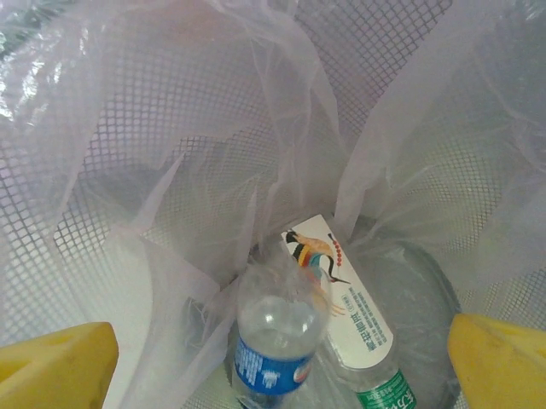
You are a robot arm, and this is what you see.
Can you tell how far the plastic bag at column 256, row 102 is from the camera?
Roughly 15.0 centimeters from the viewpoint.
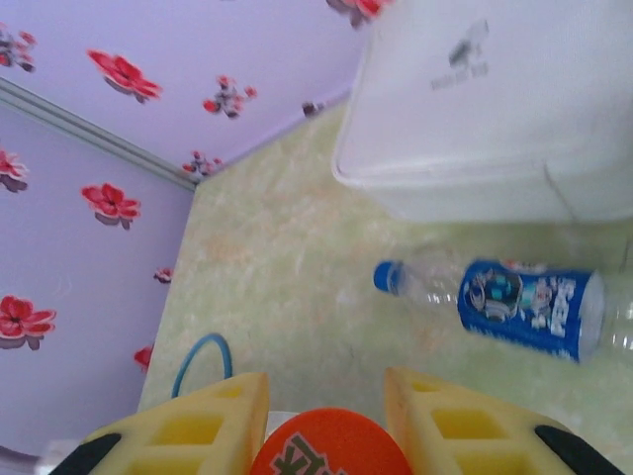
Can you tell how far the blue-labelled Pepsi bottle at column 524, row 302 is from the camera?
Roughly 24.8 centimeters from the viewpoint.
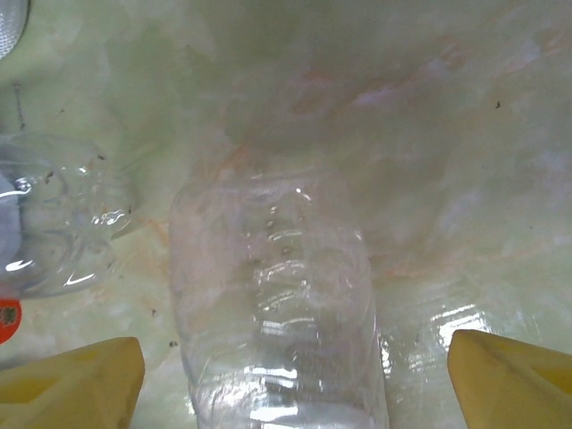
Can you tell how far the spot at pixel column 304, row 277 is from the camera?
Roughly 15.0 centimeters from the viewpoint.
